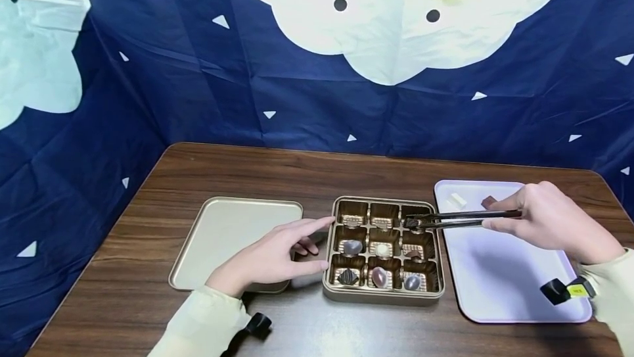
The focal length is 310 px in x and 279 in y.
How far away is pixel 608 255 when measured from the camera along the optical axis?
0.295m

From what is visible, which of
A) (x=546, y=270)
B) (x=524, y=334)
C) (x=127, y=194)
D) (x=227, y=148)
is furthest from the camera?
(x=227, y=148)

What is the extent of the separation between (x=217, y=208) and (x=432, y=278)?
1.324 feet

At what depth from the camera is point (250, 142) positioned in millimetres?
727

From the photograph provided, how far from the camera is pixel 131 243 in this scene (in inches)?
23.28

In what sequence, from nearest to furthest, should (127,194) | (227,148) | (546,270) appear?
1. (546,270)
2. (127,194)
3. (227,148)

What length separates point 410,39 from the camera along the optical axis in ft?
1.437

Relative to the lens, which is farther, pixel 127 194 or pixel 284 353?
pixel 127 194

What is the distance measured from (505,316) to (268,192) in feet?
1.586

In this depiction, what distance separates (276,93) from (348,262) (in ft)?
1.197

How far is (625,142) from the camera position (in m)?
0.558

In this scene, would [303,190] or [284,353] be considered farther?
[303,190]

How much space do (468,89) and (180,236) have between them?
584 millimetres

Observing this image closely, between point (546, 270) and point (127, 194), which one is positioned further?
point (127, 194)

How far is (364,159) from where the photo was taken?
699 millimetres

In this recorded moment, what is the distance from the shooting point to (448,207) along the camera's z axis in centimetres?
59.7

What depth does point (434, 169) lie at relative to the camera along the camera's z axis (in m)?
0.666

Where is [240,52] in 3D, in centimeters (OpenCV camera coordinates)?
(-12.5, -22.9, 52.4)

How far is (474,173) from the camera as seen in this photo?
652 mm

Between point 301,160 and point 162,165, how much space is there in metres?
0.289

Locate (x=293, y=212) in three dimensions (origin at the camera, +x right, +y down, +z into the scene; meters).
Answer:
(-0.043, 0.071, 0.597)

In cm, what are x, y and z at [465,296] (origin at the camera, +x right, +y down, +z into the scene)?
(24.4, 21.6, 48.7)

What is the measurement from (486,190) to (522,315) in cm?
26.5
